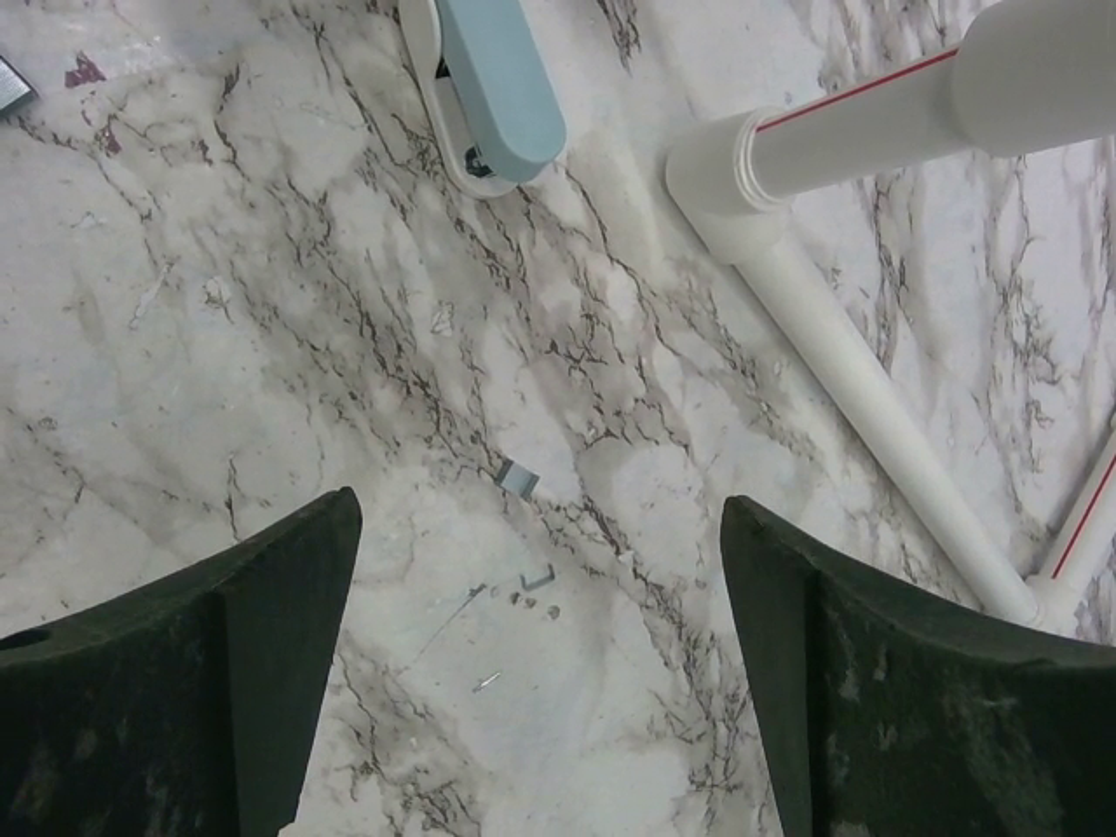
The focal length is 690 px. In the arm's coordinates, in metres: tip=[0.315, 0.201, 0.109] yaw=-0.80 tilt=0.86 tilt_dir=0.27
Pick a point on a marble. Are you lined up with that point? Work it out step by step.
Marble: at (262, 313)
Spot straight below the gripper: (411, 450)
Offset right in the picture ≈ -0.043 m
Offset up in the picture ≈ 0.046 m
Picture right, in the arm's axes = (cos(yaw), sin(yaw)) = (cos(-0.80), sin(-0.80)) = (0.697, -0.717)
Picture up, in the arm's axes = (-sin(yaw), cos(yaw)) = (0.717, 0.697)
Move = offset right * picture right + offset up * picture up = -0.043 * (0.697, -0.717) + 0.046 * (0.717, 0.697) = (0.003, 0.063) m
New position = tip + move = (0.315, 0.201) + (0.003, 0.063) = (0.318, 0.264) m
Distance to move = sqrt(0.003^2 + 0.063^2) = 0.063 m
Lined up (within 0.02 m)? 0.063 >= 0.02, so no
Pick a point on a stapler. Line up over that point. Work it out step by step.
Stapler: at (485, 88)
Spot straight below the gripper: (411, 450)
Offset right in the picture ≈ 0.014 m
Offset up in the picture ≈ 0.106 m
Picture right, in the arm's axes = (cos(yaw), sin(yaw)) = (cos(-0.80), sin(-0.80)) = (0.697, -0.717)
Picture up, in the arm's axes = (-sin(yaw), cos(yaw)) = (0.717, 0.697)
Move = offset right * picture right + offset up * picture up = 0.014 * (0.697, -0.717) + 0.106 * (0.717, 0.697) = (0.086, 0.064) m
New position = tip + move = (0.315, 0.201) + (0.086, 0.064) = (0.401, 0.265) m
Distance to move = sqrt(0.086^2 + 0.064^2) = 0.107 m
Lined up before the move (within 0.02 m)? 0.107 >= 0.02, so no
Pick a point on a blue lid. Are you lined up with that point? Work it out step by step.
Blue lid: at (513, 114)
Spot straight below the gripper: (411, 450)
Offset right in the picture ≈ 0.022 m
Offset up in the picture ≈ 0.100 m
Picture right, in the arm's axes = (cos(yaw), sin(yaw)) = (cos(-0.80), sin(-0.80)) = (0.697, -0.717)
Picture up, in the arm's axes = (-sin(yaw), cos(yaw)) = (0.717, 0.697)
Move = offset right * picture right + offset up * picture up = 0.022 * (0.697, -0.717) + 0.100 * (0.717, 0.697) = (0.087, 0.054) m
New position = tip + move = (0.315, 0.201) + (0.087, 0.054) = (0.402, 0.255) m
Distance to move = sqrt(0.087^2 + 0.054^2) = 0.102 m
Lined up (within 0.02 m)? 0.102 >= 0.02, so no
